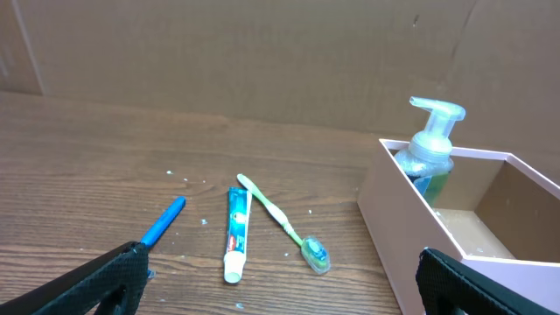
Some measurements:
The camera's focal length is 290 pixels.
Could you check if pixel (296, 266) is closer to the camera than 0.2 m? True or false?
False
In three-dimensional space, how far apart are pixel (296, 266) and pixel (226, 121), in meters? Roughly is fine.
0.37 m
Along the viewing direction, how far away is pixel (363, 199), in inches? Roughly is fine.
15 in
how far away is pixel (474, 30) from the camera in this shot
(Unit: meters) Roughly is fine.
0.54 m
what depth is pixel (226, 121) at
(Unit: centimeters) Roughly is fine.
59 cm
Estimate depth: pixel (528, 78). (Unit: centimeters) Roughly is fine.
60 cm
